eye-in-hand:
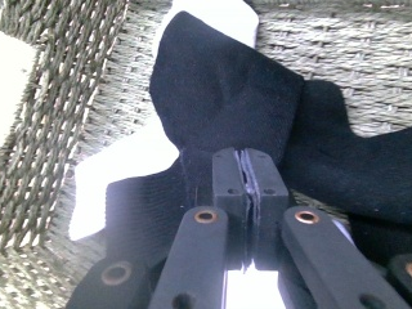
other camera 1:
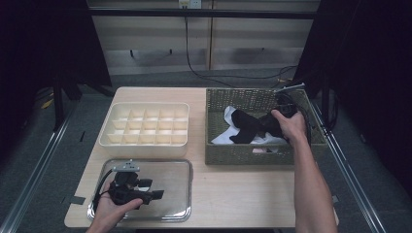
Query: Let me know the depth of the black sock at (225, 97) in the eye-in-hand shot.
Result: ~168 millimetres
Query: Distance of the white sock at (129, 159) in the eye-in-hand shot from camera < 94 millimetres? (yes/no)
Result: No
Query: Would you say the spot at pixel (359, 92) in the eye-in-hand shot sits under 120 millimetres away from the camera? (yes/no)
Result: No
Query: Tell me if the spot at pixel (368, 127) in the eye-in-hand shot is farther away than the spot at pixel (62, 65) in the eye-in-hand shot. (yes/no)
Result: No
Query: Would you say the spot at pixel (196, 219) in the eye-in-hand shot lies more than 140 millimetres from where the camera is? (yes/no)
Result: No
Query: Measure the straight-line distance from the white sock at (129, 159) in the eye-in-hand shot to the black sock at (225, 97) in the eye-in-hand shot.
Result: ~99 millimetres
